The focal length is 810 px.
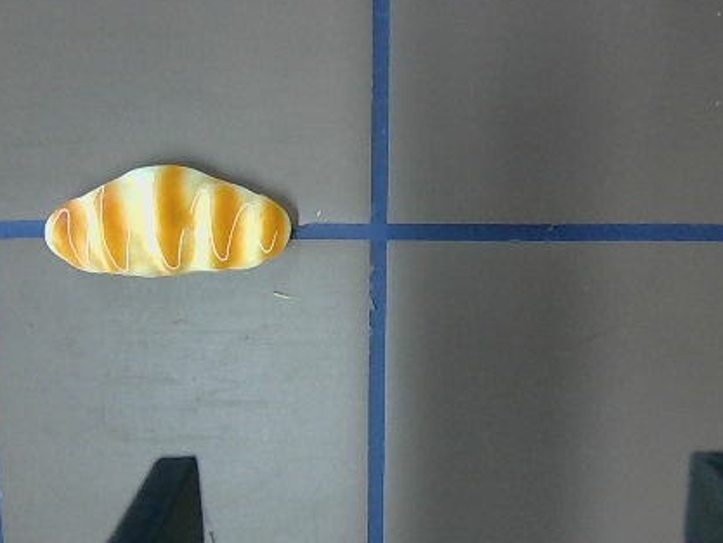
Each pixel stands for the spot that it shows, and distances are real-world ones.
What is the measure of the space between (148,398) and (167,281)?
0.072m

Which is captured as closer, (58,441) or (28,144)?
(28,144)

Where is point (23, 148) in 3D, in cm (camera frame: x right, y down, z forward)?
(-19.0, -6.9, 46.3)

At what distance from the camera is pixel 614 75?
44.2 cm

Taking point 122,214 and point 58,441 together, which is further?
point 58,441

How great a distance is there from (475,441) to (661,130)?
0.681 feet

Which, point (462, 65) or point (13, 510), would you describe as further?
point (13, 510)

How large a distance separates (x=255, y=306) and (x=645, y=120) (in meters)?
0.244

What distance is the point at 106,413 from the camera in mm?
488

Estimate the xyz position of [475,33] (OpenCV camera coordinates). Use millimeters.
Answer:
(62, -130, 442)

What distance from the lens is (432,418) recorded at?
48.1 centimetres

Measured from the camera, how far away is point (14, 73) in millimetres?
456

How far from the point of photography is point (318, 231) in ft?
1.522

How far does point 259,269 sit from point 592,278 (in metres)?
0.191

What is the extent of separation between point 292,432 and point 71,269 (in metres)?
0.159

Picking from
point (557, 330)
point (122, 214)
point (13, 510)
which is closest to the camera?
point (122, 214)

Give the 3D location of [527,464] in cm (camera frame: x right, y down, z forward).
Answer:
(10.0, 11.5, 48.3)

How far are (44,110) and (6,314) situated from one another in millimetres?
121

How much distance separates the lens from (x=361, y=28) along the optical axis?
0.443m

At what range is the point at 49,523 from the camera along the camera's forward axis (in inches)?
19.78

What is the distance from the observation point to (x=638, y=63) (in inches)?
17.34

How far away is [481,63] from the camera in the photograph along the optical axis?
0.444 meters

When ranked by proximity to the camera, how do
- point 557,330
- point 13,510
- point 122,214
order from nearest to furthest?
point 122,214 → point 557,330 → point 13,510
